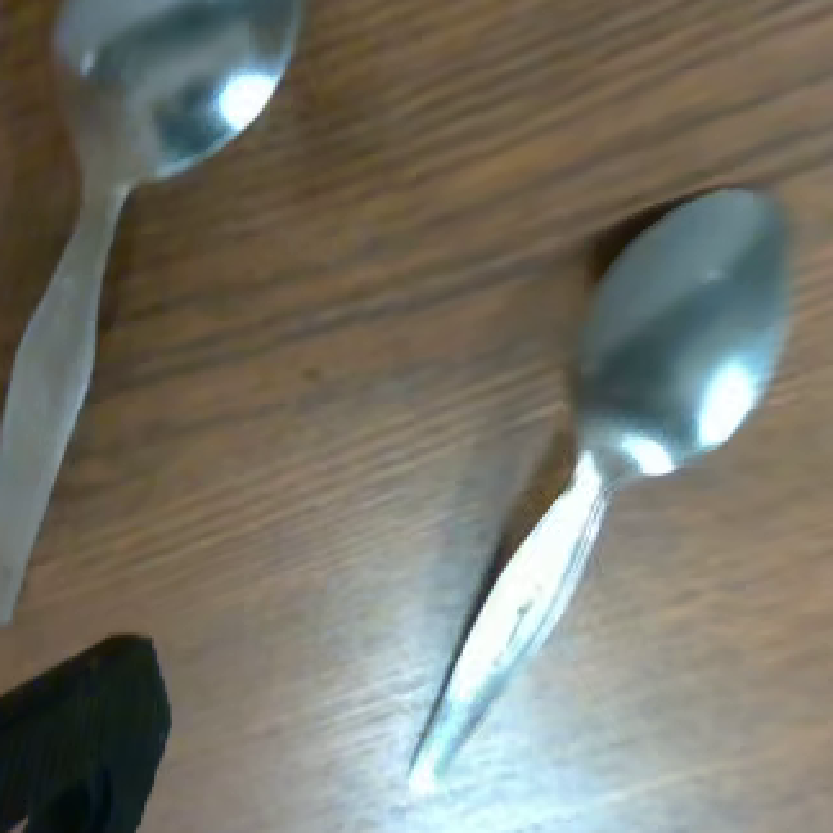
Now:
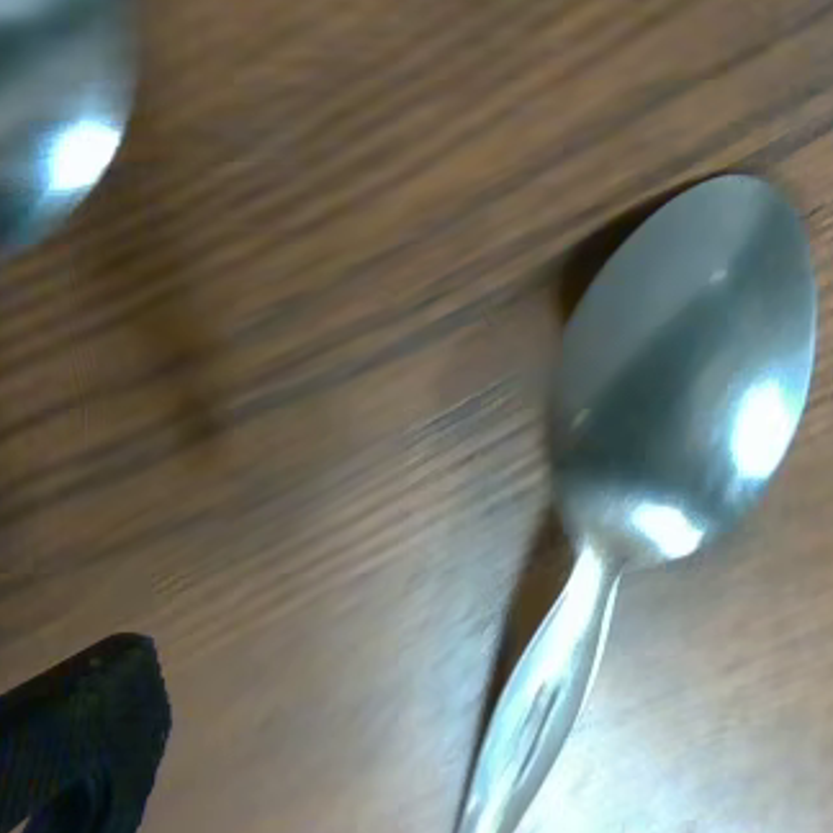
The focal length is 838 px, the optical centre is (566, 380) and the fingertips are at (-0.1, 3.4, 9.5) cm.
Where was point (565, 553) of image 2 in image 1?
[564, 477]
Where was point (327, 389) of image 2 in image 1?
[401, 313]
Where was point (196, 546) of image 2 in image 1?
[266, 432]
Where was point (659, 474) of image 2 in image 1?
[652, 416]
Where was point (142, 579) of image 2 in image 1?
[214, 455]
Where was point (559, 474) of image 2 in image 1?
[573, 404]
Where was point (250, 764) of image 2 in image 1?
[273, 629]
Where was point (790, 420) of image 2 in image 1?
[758, 390]
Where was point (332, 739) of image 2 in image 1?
[344, 618]
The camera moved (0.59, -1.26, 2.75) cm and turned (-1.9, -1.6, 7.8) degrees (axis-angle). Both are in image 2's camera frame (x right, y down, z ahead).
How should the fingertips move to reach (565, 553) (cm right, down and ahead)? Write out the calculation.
In image 1: (564, 477)
Lens distortion: small
With the camera's turn undone = (564, 477) rotated by (1.9, 1.6, -7.8) degrees = (599, 447)
Parallax in y = 447 − 553 = -106 px
Pixels from centre = 447 − 380 = 67 px
Depth = (focal length × move down − pixels from centre × move ahead) / parallax = (838 × (-1.26) − 67 × 2.75) / (-106) = (-1055.88 − 184.25) / (-106) = -1240.13 / (-106) = 11.7 cm
Right of the camera = (x − centre x) × depth / focal length = (565 − 566) × 11.7 / 838 = 0.0 cm
Down from the camera = (y − centre y) × depth / focal length = (553 − 380) × 11.7 / 838 = 2.4 cm
From the fingertips = (right, down, depth) − fingertips = (0.0, 2.4, 11.7) − (-0.1, 3.4, 9.5) = (0.1, -1.0, 2.2) cm
If I closed now, would that point be between the fingertips? no
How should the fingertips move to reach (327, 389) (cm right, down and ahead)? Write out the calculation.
In image 1: (401, 313)
Lens distortion: small
With the camera's turn undone = (401, 313) rotated by (1.9, 1.6, -7.8) degrees = (415, 307)
Parallax in x = 415 − 327 = 88 px
Pixels from centre = 415 − 566 = -151 px
Depth = (focal length × move right − pixels from centre × move ahead) / parallax = (838 × 0.59 − (-151) × 2.75) / 88 = (494.42 − (-415.25)) / 88 = 909.67 / 88 = 10.3 cm
Right of the camera = (x − centre x) × depth / focal length = (327 − 566) × 10.3 / 838 = -2.9 cm
Down from the camera = (y − centre y) × depth / focal length = (389 − 380) × 10.3 / 838 = 0.1 cm
From the fingertips = (right, down, depth) − fingertips = (-2.9, 0.1, 10.3) − (-0.1, 3.4, 9.5) = (-2.8, -3.3, 0.8) cm
If I closed now, would that point be between the fingertips? no
